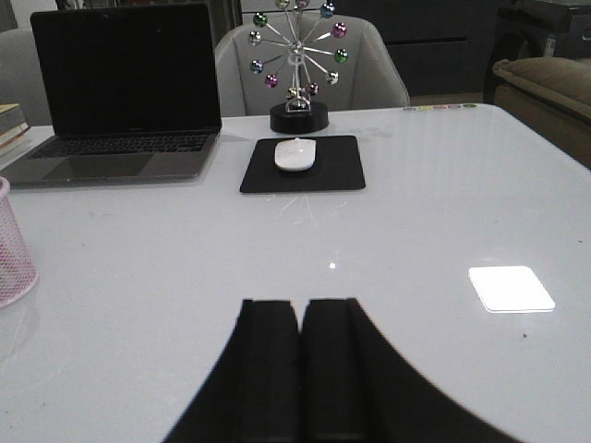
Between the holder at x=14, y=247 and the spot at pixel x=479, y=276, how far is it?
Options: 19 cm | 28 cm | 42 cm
42 cm
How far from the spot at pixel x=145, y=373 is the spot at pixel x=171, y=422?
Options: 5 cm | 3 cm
5 cm
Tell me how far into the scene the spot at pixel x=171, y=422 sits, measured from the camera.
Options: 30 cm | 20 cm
30 cm
